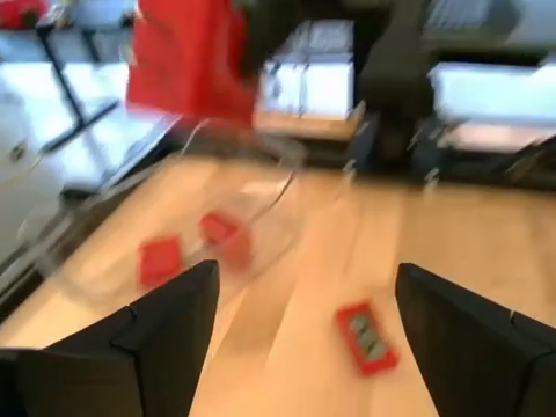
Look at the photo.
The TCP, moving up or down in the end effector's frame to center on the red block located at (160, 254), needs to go 12.7 centimeters down.
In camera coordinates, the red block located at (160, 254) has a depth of 41.0 centimeters.
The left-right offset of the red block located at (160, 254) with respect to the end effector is 13.2 centimeters left.
